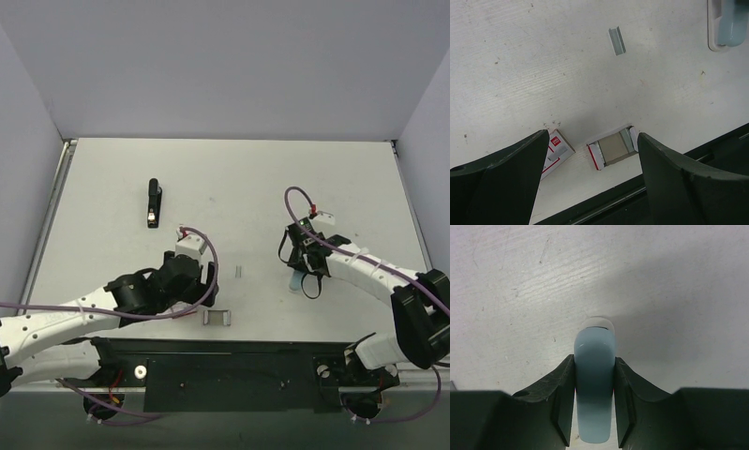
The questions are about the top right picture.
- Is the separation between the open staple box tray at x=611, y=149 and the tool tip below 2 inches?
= no
